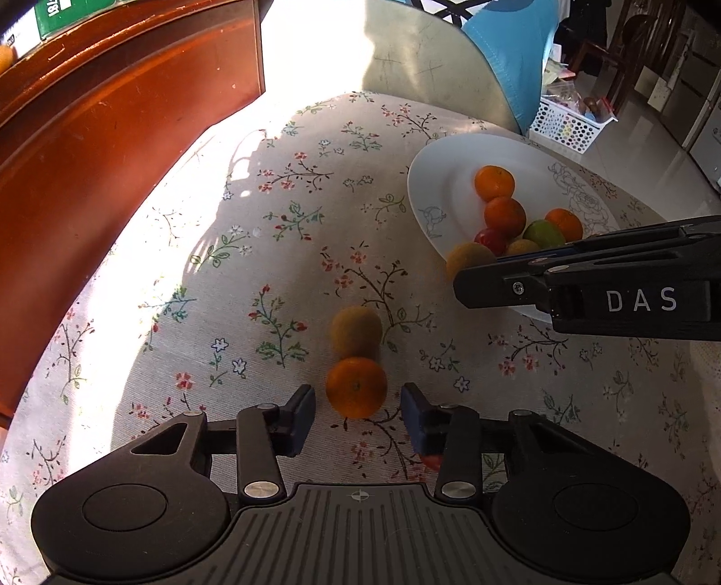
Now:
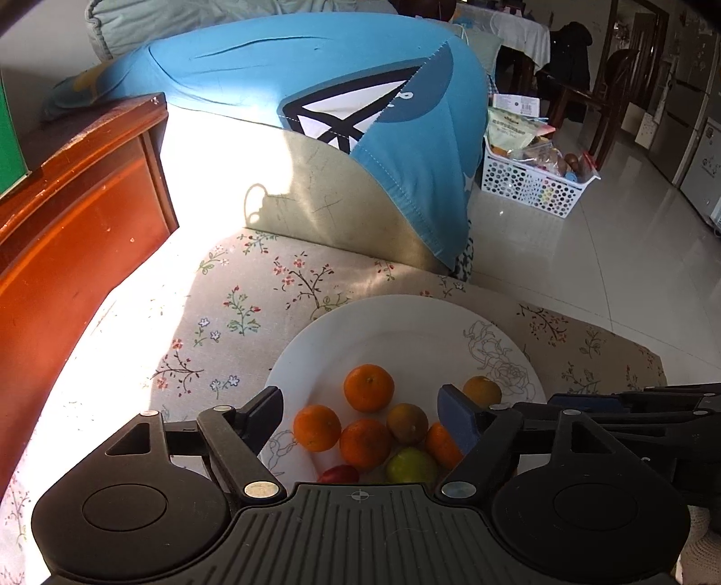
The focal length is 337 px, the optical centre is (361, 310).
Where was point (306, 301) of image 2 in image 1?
[418, 134]
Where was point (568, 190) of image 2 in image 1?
[587, 128]
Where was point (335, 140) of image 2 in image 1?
[449, 16]
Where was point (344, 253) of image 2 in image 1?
[441, 108]
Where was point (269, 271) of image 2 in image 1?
[378, 113]
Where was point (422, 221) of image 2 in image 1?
[510, 86]
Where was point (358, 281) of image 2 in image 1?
[458, 126]
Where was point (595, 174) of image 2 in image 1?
[612, 117]
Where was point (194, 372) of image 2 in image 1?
[323, 175]
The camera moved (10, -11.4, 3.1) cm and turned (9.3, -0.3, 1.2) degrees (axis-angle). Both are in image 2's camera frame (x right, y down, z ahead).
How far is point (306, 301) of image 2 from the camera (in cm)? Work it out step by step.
Same point in image 1: (418, 134)
Lens distortion: too large to triangulate
Depth ≈ 28.1 cm
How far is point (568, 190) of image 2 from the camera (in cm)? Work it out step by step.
Same point in image 1: (587, 128)
Lens distortion: too large to triangulate
Depth ≈ 92.4 cm
